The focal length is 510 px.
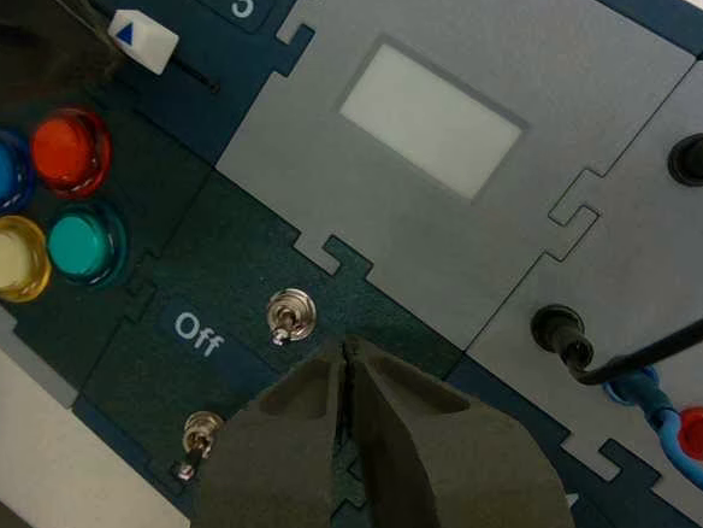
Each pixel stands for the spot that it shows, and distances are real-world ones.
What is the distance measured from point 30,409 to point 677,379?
0.33m

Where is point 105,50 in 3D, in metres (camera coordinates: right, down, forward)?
(-0.076, -0.066, 0.151)

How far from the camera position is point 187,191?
174 millimetres

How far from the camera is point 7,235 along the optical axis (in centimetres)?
18.2

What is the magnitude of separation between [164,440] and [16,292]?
81mm

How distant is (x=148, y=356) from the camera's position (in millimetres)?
181

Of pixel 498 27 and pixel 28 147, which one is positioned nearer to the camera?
pixel 498 27

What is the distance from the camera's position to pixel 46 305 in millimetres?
188

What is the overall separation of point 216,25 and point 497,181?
0.343ft

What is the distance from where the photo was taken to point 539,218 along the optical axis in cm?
15.3

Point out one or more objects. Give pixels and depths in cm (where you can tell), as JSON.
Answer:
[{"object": "pale display window", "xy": [429, 118]}, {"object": "top switch", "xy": [291, 312], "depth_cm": 16.7}]

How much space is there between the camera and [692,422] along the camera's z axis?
0.480 feet

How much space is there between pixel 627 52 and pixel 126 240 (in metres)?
0.17

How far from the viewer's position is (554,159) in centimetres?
15.1

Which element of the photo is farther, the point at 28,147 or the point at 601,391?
the point at 28,147

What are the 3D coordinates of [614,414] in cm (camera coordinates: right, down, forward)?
(7.5, 4.3, 15.2)

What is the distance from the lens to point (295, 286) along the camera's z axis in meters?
0.17
